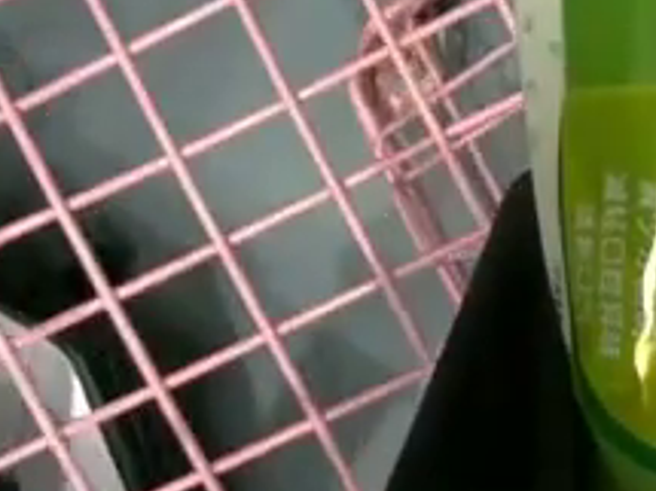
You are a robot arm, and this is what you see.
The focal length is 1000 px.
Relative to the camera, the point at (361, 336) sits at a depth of 35.6 inches.
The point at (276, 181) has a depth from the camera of 36.3 inches.
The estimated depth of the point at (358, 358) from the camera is 35.7 inches.
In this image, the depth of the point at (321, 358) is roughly 36.2 inches.
